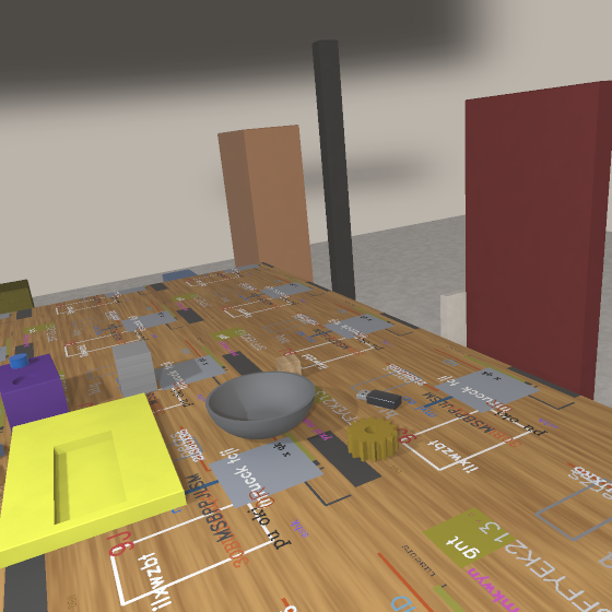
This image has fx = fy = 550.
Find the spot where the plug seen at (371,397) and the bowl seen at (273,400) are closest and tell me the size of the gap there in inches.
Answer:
1.9 inches.
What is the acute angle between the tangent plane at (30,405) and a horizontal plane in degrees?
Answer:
90 degrees.
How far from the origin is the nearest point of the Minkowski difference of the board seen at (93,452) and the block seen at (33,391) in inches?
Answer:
0.5 inches.
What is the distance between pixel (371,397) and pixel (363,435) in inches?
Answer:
3.2 inches.
